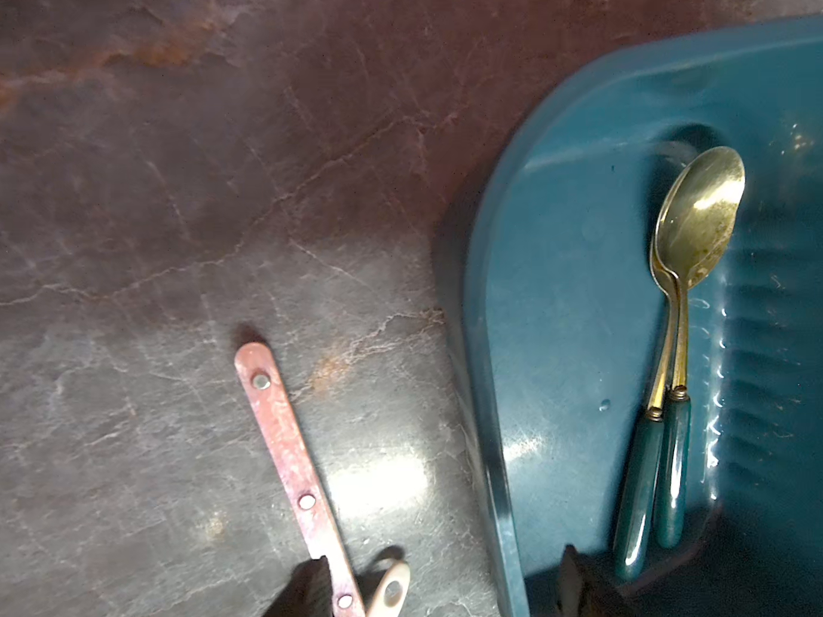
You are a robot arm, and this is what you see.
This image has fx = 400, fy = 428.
On which side, left or right, of the fingers is the cream handle at (382,611)?
Left, judging by the image.

distance camera the cream handle at (382,611)
Answer in millimetres. No need to be exact.
The depth is 168 mm.

My camera shows the cream handle at (382,611); should I move up or down in this frame to point straight at it?
Move down in the image.

